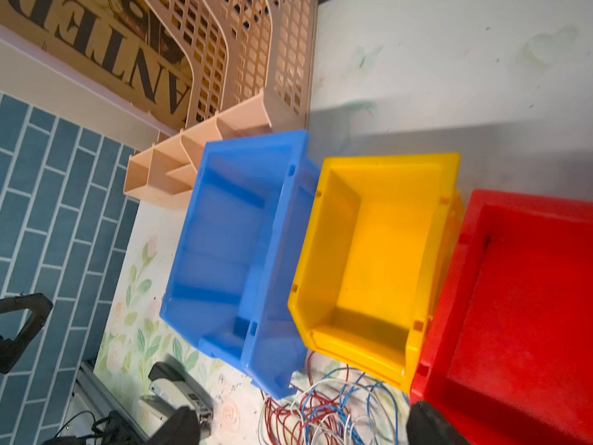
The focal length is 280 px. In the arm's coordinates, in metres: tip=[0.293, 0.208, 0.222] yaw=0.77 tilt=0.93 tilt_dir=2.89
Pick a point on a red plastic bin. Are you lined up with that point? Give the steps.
Red plastic bin: at (553, 369)
Going straight down, the gripper lands at: (410, 378)
Gap right in the picture ≈ 0.091 m
Gap up in the picture ≈ 0.008 m
Picture right, in the arm's axes = (cos(yaw), sin(yaw)) = (cos(0.77), sin(0.77)) = (0.718, 0.696)
Picture up, in the arm's axes = (-sin(yaw), cos(yaw)) = (-0.696, 0.718)
Move = gap right * picture right + gap up * picture up = 0.091 * (0.718, 0.696) + 0.008 * (-0.696, 0.718) = (0.060, 0.069) m
New position = tip + move = (0.293, 0.208) + (0.060, 0.069) = (0.353, 0.277) m
Length of the move = sqrt(0.060^2 + 0.069^2) = 0.091 m
Lined up (within 0.02 m)? 0.091 >= 0.02, so no
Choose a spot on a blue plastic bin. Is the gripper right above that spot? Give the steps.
Blue plastic bin: at (246, 224)
Going straight down, the gripper lands at: (410, 378)
Gap right in the picture ≈ -0.210 m
Gap up in the picture ≈ 0.174 m
Picture right, in the arm's axes = (cos(yaw), sin(yaw)) = (cos(0.77), sin(0.77)) = (0.718, 0.696)
Picture up, in the arm's axes = (-sin(yaw), cos(yaw)) = (-0.696, 0.718)
Move = gap right * picture right + gap up * picture up = -0.210 * (0.718, 0.696) + 0.174 * (-0.696, 0.718) = (-0.272, -0.021) m
New position = tip + move = (0.293, 0.208) + (-0.272, -0.021) = (0.021, 0.187) m
Length of the move = sqrt((-0.272)^2 + (-0.021)^2) = 0.273 m
Lined up (within 0.02 m)? 0.273 >= 0.02, so no
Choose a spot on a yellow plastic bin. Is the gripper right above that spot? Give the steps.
Yellow plastic bin: at (387, 213)
Going straight down, the gripper lands at: (410, 378)
Gap right in the picture ≈ -0.021 m
Gap up in the picture ≈ 0.152 m
Picture right, in the arm's axes = (cos(yaw), sin(yaw)) = (cos(0.77), sin(0.77)) = (0.718, 0.696)
Picture up, in the arm's axes = (-sin(yaw), cos(yaw)) = (-0.696, 0.718)
Move = gap right * picture right + gap up * picture up = -0.021 * (0.718, 0.696) + 0.152 * (-0.696, 0.718) = (-0.121, 0.095) m
New position = tip + move = (0.293, 0.208) + (-0.121, 0.095) = (0.172, 0.303) m
Length of the move = sqrt((-0.121)^2 + 0.095^2) = 0.154 m
Lined up (within 0.02 m)? 0.154 >= 0.02, so no
